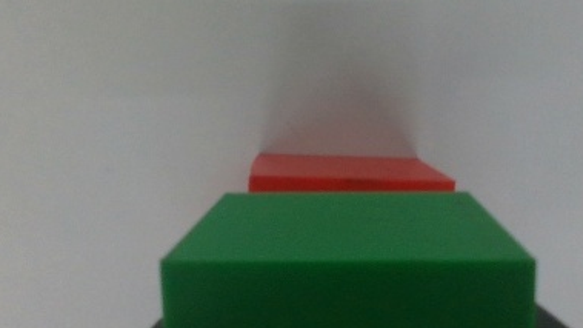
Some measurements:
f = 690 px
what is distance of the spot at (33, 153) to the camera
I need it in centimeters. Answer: That's 21.1cm.
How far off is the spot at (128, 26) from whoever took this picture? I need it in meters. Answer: 0.206m from the camera.
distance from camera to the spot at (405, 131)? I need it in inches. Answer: I'd say 8.1in.
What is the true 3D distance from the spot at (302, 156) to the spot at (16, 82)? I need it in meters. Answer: Around 0.086m, point to point.
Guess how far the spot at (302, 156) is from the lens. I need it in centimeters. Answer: Looks like 20.5cm.
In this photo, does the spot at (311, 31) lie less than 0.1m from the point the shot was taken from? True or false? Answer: False.
